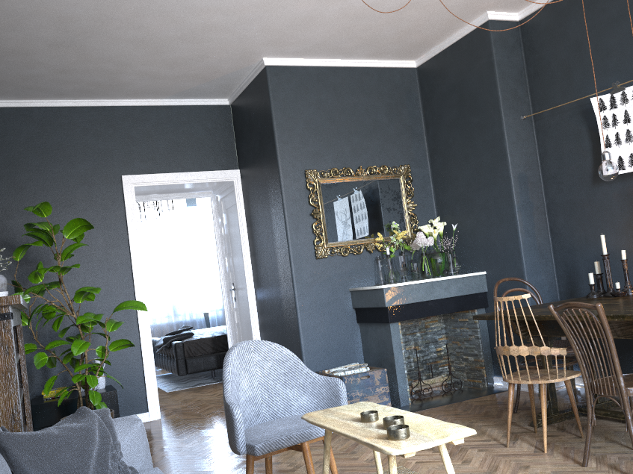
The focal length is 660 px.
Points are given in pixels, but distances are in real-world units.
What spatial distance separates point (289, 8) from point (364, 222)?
197cm

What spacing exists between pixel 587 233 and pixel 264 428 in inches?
120

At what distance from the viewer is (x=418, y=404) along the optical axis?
5.17 metres

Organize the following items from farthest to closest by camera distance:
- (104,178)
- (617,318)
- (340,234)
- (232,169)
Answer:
(232,169), (104,178), (340,234), (617,318)

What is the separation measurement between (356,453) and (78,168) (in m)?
3.74

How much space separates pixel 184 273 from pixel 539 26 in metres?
7.23

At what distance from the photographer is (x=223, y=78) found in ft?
19.8

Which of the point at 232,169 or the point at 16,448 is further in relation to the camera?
the point at 232,169

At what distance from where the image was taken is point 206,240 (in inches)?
437

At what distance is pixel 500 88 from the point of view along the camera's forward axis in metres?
5.22

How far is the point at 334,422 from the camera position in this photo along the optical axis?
7.85 feet

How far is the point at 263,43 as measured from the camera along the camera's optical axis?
5.31 m

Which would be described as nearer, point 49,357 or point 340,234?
point 49,357

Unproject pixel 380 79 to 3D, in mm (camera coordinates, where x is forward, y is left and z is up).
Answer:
(6096, -590, 1446)

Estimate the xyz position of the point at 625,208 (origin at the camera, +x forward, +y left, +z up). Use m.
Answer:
(4.56, -2.14, 0.20)

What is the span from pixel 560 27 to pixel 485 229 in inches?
65.4

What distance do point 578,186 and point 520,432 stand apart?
197 centimetres

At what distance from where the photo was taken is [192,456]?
176 inches

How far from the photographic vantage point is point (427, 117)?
20.2ft

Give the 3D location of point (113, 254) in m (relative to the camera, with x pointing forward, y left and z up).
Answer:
(6.11, 1.87, -0.17)

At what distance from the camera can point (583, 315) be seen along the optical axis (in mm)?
3027

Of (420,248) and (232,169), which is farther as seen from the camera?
(232,169)

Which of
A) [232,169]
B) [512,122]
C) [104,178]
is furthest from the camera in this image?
[232,169]
